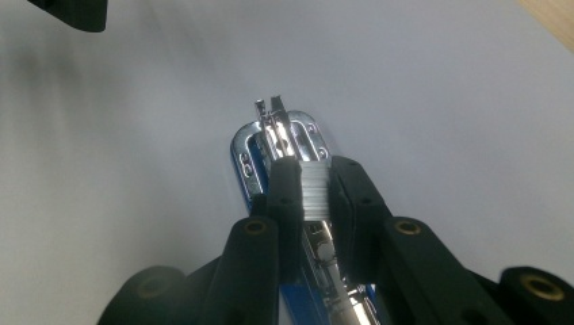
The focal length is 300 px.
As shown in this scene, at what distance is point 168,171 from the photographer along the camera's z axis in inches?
7.34

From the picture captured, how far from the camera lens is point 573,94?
20.1cm

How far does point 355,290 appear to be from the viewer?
126mm

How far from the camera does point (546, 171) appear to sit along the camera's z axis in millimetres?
179

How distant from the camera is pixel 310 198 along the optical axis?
0.095 m

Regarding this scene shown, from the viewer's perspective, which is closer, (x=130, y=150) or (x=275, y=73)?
(x=130, y=150)

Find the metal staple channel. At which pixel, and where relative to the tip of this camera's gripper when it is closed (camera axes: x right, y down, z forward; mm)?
[284,133], offset (-10, -22, 46)

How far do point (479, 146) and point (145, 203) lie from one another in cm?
21.2

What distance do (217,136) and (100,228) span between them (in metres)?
0.088

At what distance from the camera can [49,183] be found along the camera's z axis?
0.185m

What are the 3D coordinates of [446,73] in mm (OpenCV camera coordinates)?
(116, -64, 212)

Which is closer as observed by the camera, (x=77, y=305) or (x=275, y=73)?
(x=77, y=305)

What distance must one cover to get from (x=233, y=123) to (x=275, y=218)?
0.135 m

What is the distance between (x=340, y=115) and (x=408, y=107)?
4.7 centimetres

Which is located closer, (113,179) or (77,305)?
(77,305)

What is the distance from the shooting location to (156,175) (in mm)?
186

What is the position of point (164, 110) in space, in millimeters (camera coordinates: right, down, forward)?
(-86, -36, 206)

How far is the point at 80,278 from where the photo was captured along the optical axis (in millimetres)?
161
